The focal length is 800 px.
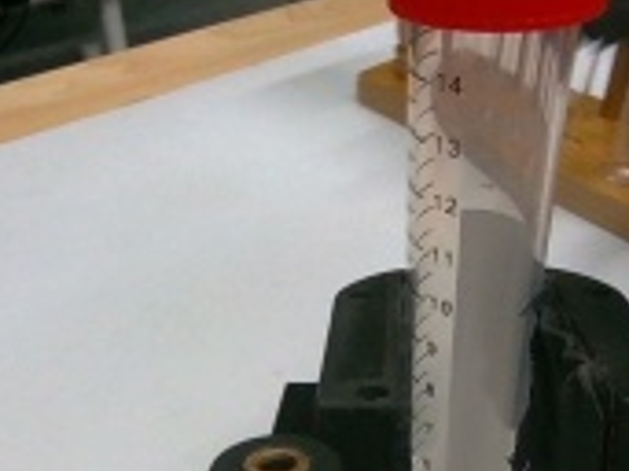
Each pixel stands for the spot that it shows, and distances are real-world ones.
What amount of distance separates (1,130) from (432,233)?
37.5 centimetres

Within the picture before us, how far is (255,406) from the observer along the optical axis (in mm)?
233

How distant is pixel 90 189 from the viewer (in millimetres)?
329

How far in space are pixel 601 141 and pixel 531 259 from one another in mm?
274

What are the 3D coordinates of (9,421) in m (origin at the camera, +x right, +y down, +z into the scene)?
(-0.085, 0.053, 0.231)

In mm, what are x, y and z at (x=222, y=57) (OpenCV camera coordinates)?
(-51, -102, 481)

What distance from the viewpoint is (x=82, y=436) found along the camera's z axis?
0.740ft

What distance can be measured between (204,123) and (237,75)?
0.168 feet

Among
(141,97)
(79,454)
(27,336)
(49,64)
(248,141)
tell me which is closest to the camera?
(79,454)

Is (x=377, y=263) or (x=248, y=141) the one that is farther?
(x=248, y=141)

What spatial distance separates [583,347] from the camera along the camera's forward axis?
7.6cm

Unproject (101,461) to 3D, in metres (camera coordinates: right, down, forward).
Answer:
(-0.057, 0.062, 0.218)

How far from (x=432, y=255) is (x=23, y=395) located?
19.2cm

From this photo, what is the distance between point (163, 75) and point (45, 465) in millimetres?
285

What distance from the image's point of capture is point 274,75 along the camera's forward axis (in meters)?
0.41

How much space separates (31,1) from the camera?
2119 millimetres

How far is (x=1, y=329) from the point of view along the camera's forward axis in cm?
26.2

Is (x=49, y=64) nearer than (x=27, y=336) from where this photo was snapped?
No

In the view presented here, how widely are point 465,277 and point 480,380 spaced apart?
0.01 m

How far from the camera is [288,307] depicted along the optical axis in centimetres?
26.9

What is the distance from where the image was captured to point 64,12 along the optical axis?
2.12m

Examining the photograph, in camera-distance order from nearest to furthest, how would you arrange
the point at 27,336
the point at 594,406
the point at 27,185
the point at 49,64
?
the point at 594,406, the point at 27,336, the point at 27,185, the point at 49,64

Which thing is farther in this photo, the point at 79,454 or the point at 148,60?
the point at 148,60
